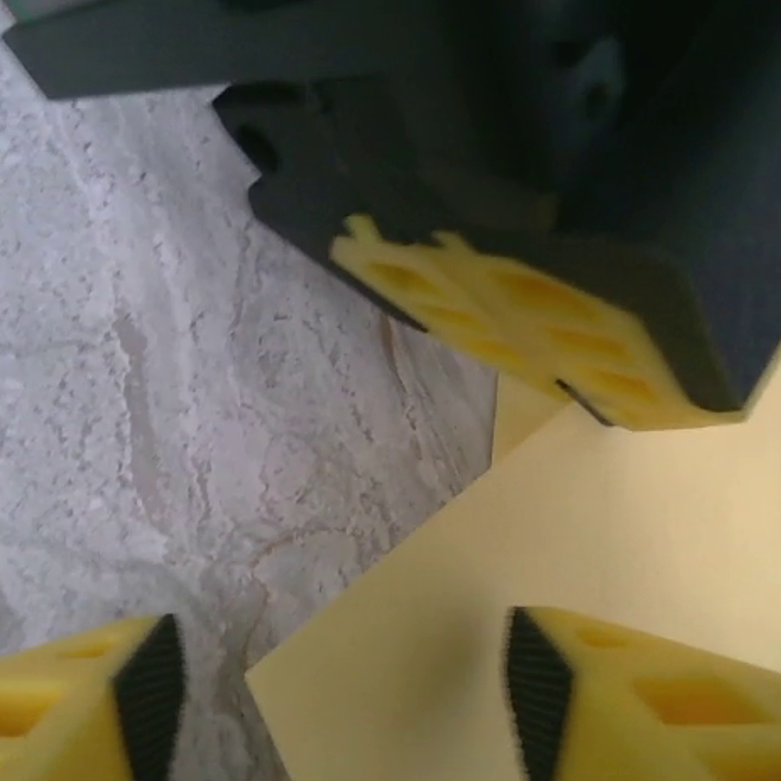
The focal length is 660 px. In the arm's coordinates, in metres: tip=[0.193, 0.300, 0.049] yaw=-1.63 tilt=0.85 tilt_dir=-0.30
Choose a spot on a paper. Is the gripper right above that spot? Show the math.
Paper: pixel (641, 528)
Where the gripper would land: (295, 645)
Gap right in the image ≈ 0.060 m
Gap up in the image ≈ 0.020 m
Image right, in the arm's axes = (cos(yaw), sin(yaw)) = (cos(-1.63), sin(-1.63)) = (-0.059, -0.998)
Image up, in the arm's axes = (-sin(yaw), cos(yaw)) = (0.998, -0.059)
Move = gap right · image right + gap up · image up = 0.060 · (-0.059, -0.998) + 0.020 · (0.998, -0.059) = (0.016, -0.061) m
New position = tip + move = (0.193, 0.300) + (0.016, -0.061) = (0.209, 0.239) m
Distance to move = √(0.016² + (-0.061)²) = 0.063 m
Lined up (within 0.02 m)? 0.063 ≥ 0.02, so no
